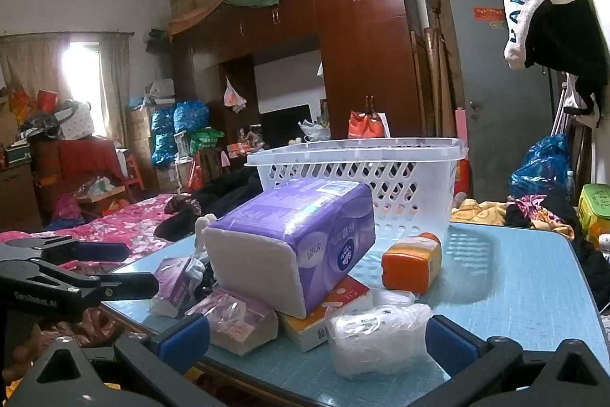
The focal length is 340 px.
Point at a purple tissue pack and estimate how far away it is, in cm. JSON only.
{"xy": [286, 247], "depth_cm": 21.8}
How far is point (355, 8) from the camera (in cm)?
225.3
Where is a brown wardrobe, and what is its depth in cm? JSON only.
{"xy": [357, 12], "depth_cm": 225.9}
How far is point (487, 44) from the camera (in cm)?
212.6
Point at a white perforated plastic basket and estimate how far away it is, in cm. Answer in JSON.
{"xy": [409, 173], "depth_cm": 35.0}
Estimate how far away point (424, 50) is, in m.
2.39
